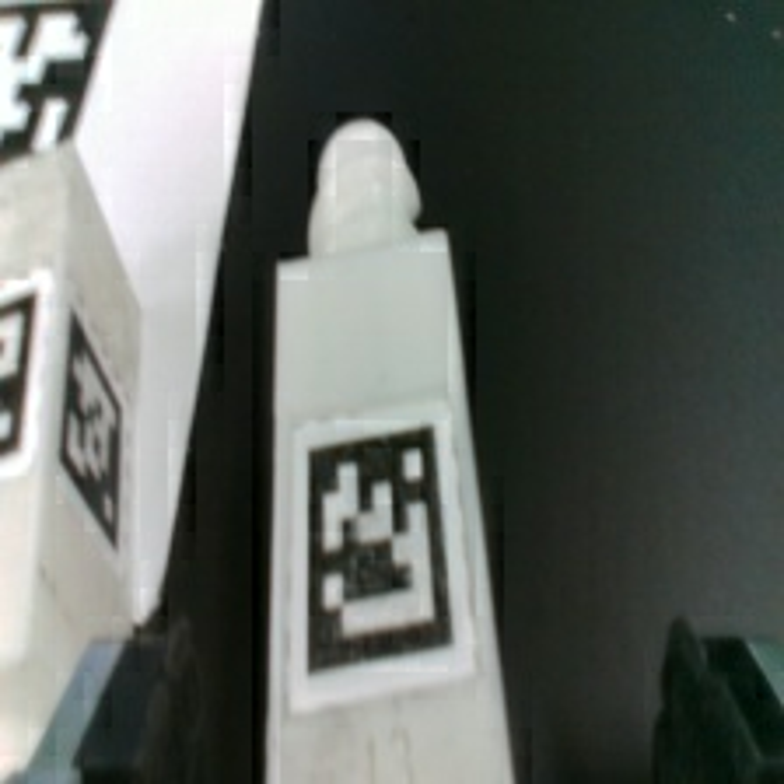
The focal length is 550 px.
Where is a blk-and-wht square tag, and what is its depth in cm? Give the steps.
Location: (379, 544)
Opposite edges: (309, 553), (441, 544)
Size in the image = √((441 − 309)² + (553 − 544)²) = 132 px
True size ≈ 1.9 cm
Depth = focal length × true size / size in the image = 550 × 1.9 / 132 = 7.9 cm
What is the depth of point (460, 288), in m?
0.131
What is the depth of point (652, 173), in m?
0.139
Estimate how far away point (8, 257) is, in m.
0.103
